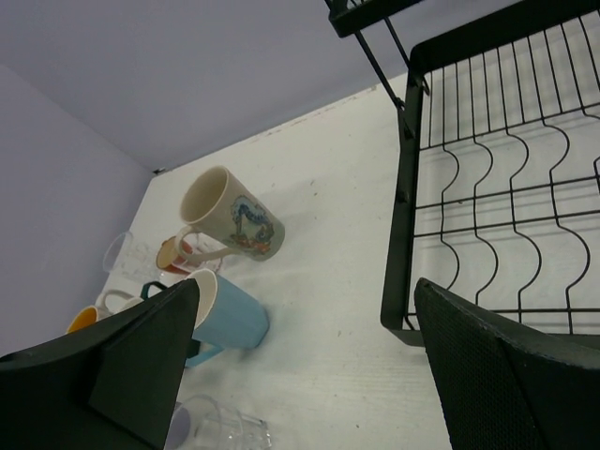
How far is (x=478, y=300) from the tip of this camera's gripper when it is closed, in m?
0.271

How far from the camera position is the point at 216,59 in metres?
0.680

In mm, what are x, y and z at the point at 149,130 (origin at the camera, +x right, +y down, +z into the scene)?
(-381, -242, 885)

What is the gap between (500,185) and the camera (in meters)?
0.403

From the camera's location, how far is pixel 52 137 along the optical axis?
0.834 metres

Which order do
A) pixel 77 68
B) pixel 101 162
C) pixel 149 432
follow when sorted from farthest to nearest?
1. pixel 101 162
2. pixel 77 68
3. pixel 149 432

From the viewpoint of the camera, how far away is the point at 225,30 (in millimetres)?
628

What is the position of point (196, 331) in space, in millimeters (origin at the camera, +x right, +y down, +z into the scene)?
(-125, 113, 413)

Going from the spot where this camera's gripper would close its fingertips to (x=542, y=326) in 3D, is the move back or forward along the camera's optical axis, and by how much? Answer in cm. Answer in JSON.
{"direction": "forward", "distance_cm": 16.6}

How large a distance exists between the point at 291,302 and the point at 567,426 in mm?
447

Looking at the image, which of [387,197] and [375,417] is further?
[387,197]

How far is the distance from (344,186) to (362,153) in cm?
6.0

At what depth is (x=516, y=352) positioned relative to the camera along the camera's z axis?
7.4cm

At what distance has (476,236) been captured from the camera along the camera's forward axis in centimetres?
38.8

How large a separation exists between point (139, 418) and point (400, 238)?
320 millimetres

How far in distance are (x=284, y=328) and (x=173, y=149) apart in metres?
0.639

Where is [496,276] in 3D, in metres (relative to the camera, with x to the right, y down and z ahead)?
(0.184, 0.044, 0.357)

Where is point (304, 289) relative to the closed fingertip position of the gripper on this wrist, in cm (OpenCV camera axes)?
(-0.3, 6.0, 34.6)

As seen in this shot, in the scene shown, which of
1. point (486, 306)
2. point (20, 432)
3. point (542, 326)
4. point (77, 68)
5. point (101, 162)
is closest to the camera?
point (20, 432)

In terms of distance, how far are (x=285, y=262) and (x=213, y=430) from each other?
0.785 feet

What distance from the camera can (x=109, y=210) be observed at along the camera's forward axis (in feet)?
3.013

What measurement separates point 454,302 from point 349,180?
45.2cm

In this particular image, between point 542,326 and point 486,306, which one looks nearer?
point 542,326

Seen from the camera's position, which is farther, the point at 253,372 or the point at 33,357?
the point at 253,372

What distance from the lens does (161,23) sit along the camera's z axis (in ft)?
2.083

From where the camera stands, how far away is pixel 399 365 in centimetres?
37.4

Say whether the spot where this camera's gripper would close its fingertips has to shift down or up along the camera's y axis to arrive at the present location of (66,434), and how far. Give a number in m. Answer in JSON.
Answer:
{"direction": "down", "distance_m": 0.021}
